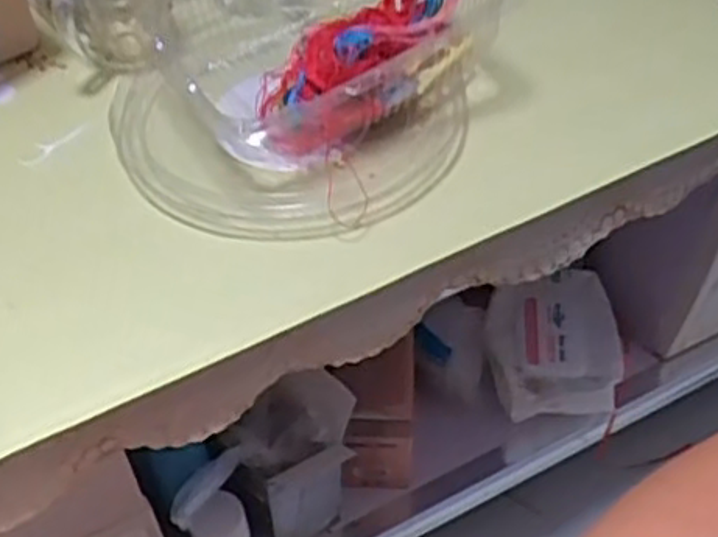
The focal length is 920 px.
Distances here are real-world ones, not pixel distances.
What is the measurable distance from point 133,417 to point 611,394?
20.44 inches

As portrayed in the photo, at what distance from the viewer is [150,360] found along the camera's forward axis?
19.97 inches

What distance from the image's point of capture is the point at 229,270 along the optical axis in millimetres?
555

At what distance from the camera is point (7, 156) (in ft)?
2.086

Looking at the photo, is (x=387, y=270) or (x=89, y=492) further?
(x=89, y=492)

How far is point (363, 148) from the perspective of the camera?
2.082 ft

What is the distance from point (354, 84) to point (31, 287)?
0.229m

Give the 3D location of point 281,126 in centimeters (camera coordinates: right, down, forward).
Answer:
(-5.0, -8.8, 59.5)

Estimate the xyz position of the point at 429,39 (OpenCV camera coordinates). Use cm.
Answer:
(4.6, -15.1, 64.9)

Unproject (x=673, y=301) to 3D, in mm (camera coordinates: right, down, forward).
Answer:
(300, 34, 909)

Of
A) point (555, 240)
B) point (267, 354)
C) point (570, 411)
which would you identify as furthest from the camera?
point (570, 411)

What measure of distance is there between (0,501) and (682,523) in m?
0.365

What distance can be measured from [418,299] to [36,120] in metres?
0.304

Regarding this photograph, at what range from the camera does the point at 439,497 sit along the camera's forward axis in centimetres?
85.1

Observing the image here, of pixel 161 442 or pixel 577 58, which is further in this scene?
pixel 577 58

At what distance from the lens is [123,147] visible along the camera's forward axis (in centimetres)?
60.8

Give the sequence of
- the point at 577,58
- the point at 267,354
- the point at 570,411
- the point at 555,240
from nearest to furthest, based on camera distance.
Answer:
1. the point at 267,354
2. the point at 555,240
3. the point at 577,58
4. the point at 570,411

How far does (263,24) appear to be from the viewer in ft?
2.379

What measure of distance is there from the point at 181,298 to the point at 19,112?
0.761 ft

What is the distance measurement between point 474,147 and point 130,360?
0.881 ft

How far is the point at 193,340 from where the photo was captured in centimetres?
51.4

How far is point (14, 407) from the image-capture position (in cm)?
49.1

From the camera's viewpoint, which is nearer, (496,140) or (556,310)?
(496,140)
